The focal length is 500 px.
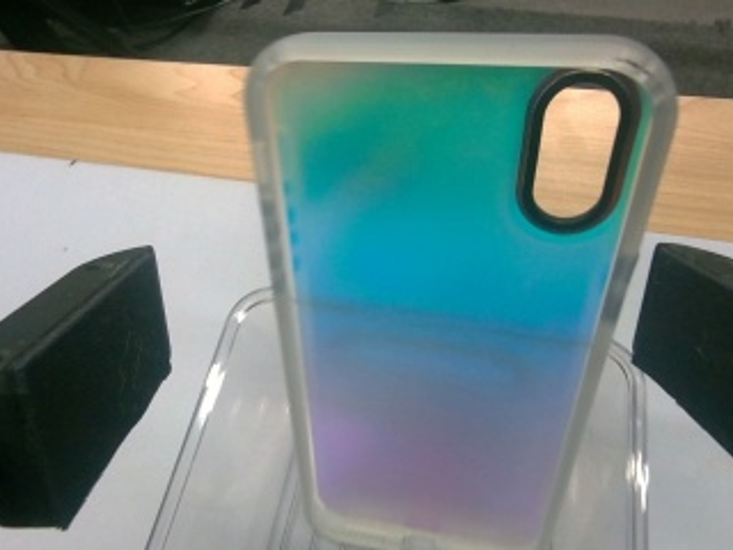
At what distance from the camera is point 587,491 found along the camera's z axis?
16.4 centimetres

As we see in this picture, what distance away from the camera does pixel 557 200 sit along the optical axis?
24.3cm

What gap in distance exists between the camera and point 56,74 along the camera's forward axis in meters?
0.340

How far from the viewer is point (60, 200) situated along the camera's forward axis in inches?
10.11

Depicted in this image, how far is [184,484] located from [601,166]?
23.6cm

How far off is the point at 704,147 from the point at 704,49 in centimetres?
117.4

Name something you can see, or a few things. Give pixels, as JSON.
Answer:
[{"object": "iridescent teal case", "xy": [447, 299]}, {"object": "clear plastic tray", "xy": [225, 448]}]

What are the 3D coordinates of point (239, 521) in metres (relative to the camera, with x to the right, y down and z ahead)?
(-0.044, 0.086, 0.173)

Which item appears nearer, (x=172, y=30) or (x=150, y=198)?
(x=150, y=198)

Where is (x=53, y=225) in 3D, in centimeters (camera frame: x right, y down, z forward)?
(-15.8, -2.5, 25.0)

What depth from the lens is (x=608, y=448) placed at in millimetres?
169

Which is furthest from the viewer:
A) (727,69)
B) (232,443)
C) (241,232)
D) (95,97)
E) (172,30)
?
(172,30)

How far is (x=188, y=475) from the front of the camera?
0.601 feet

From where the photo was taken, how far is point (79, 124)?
1.029 ft

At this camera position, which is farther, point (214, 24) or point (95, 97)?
point (214, 24)

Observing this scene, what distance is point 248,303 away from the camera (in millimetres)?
214

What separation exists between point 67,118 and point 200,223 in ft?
0.520

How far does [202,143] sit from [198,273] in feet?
0.339
